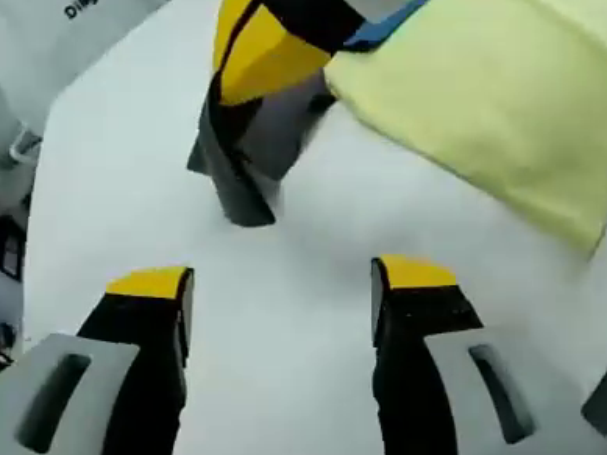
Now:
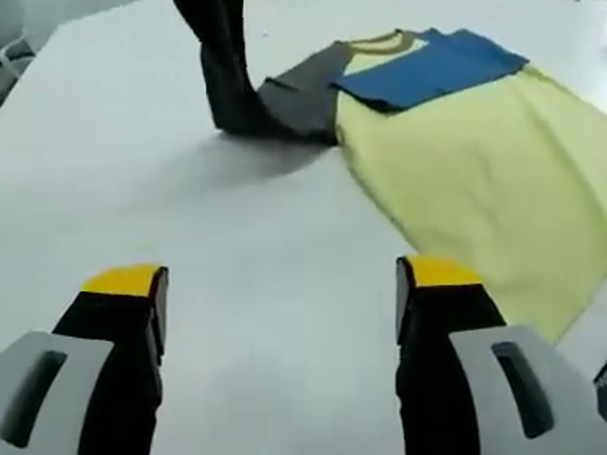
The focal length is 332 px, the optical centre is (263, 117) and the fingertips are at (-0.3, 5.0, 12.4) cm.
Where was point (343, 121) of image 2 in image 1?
[332, 77]
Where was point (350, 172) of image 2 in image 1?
[358, 120]
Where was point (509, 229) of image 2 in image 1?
[526, 111]
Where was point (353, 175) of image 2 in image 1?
[361, 122]
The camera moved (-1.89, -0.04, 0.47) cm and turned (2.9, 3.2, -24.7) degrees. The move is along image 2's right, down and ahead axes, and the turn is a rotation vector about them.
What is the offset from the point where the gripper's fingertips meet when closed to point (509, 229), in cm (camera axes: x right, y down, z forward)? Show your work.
Same point in image 1: (526, 111)
Lens distortion: too large to triangulate
Estimated depth: about 18.1 cm
Right of the camera: about 17.8 cm
Down from the camera: about 8.2 cm
From the fingertips = (right, down, depth) - fingertips = (17.8, 8.2, 18.1) - (-0.3, 5.0, 12.4) = (18.1, 3.2, 5.7) cm
Between the fingers? no
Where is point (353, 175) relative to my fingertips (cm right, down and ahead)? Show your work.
Same point in image 1: (361, 122)
Lens distortion: small
Corrected for the turn = (361, 122) rotated by (-2.9, -3.2, 24.7) degrees = (328, 174)
Disparity in x = 328 - 353 = -25 px
Pixels from centre = 328 - 263 = 65 px
Depth = (focal length * move right - pixels from centre * move ahead) / disparity = (332 * (-1.89) - 65 * 0.47) / (-25) = (-627.48 - 30.55) / (-25) = -658.03 / (-25) = 26.3 cm
Right of the camera: about 7.4 cm
Down from the camera: about 4.8 cm
From the fingertips = (right, down, depth) - fingertips = (7.4, 4.8, 26.3) - (-0.3, 5.0, 12.4) = (7.7, -0.2, 13.9) cm
Between the fingers? no
